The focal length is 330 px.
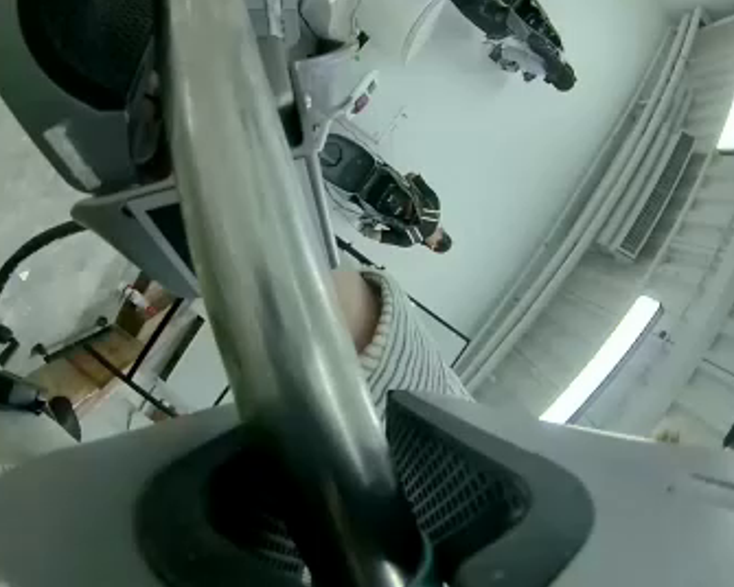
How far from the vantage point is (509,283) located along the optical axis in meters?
3.182

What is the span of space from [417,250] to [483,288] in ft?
2.603

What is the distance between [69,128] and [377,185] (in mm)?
2055

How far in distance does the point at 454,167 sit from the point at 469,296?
1254 mm

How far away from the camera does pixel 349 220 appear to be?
8.374 feet

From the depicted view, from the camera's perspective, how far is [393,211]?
2103 mm

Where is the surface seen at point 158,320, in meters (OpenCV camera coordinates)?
(-1.340, 0.215, 1.948)

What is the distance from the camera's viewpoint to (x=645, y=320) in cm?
171.1

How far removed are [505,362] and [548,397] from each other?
61.1cm

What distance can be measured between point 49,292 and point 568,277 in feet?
11.817

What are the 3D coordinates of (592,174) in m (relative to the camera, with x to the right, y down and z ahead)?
(2.260, -1.105, 2.786)

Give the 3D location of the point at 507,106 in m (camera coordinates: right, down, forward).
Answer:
(1.273, -1.621, 2.510)

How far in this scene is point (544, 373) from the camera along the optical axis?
8.505 ft

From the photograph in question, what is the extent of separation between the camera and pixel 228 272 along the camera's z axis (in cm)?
7.2

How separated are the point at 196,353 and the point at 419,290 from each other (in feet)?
7.335

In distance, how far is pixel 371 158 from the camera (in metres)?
1.917

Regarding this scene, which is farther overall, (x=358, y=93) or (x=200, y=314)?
(x=200, y=314)

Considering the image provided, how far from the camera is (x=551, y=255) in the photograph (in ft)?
9.668

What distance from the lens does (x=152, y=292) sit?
1.809 metres

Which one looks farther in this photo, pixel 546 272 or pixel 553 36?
pixel 546 272

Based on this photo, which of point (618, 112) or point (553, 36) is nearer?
point (553, 36)
